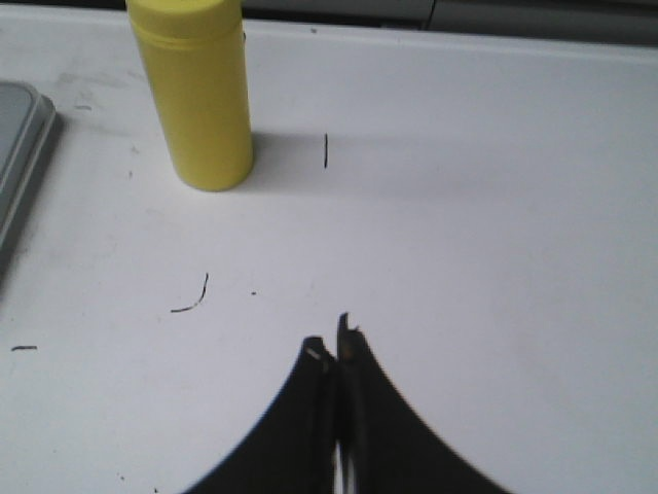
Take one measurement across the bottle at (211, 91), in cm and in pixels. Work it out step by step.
Physical span ≈ 5.7 cm
Edge pixels: (153, 96), (246, 89)
Span in the image = √((246 − 153)² + (96 − 89)²) = 93 px
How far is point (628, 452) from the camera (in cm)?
31.7
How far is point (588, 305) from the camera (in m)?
0.368
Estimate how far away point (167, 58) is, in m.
0.286
